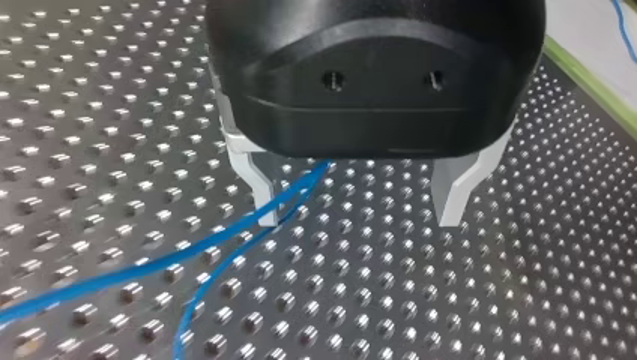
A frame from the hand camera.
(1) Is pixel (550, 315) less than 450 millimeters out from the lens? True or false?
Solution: true
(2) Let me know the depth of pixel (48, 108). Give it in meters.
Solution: 0.245 meters
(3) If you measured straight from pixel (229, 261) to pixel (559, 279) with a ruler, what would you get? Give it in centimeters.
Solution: 22.7 centimeters
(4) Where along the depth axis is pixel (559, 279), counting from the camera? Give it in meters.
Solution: 0.315 meters
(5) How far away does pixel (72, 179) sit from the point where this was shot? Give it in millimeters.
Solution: 227 millimeters
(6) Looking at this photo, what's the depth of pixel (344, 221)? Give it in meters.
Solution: 0.275 meters
